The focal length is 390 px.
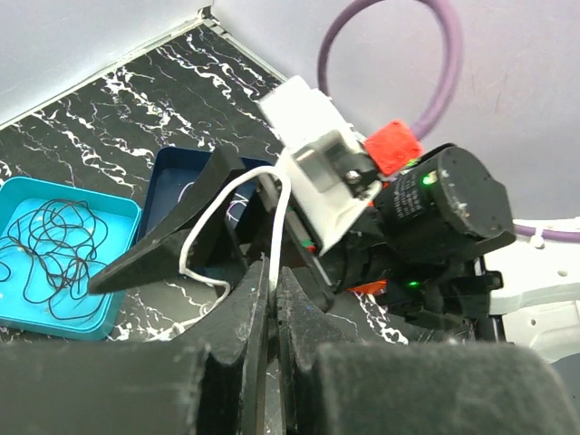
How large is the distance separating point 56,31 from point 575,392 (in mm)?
980

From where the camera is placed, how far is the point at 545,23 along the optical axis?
507 mm

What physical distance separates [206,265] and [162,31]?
686mm

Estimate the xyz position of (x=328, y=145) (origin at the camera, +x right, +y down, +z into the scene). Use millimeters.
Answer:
(16, -30, 166)

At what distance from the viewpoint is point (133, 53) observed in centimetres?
73.8

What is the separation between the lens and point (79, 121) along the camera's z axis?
0.640 metres

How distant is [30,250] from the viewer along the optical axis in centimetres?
51.5

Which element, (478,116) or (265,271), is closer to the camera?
(265,271)

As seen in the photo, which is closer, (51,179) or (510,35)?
(510,35)

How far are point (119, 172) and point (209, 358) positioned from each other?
0.636 m

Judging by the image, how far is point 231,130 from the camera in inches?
27.61

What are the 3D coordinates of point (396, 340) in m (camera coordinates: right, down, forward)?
(0.157, 0.182, 0.581)

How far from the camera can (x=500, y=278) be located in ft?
0.904

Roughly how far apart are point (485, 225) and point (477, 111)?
49.2cm

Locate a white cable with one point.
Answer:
(279, 213)

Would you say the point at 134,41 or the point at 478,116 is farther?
the point at 134,41

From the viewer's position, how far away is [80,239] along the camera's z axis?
1.777 ft

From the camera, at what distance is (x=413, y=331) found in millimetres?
594
